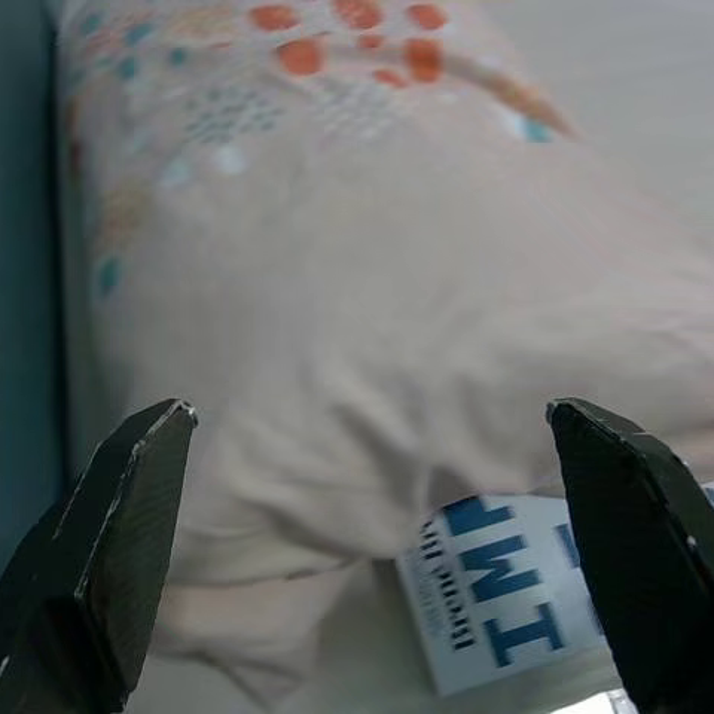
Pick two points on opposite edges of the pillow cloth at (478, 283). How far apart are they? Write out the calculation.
Actual size ≈ 34.7 cm
Edges: (102, 366), (689, 237)
Size in the image = √((689 − 102)² + (366 − 237)²) = 601 px
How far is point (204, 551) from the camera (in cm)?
27.3
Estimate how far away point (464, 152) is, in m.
0.359
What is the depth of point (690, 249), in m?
0.358
